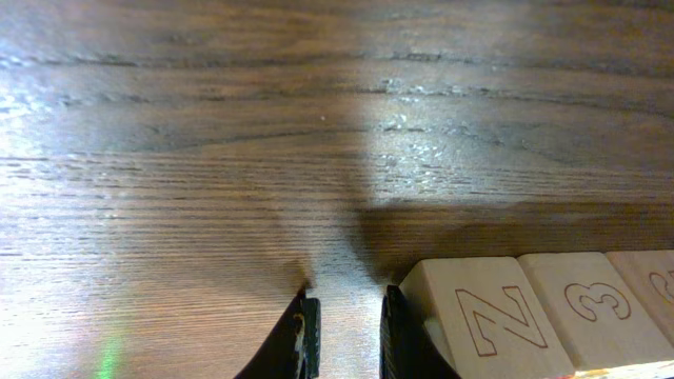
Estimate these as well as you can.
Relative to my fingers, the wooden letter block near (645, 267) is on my right.
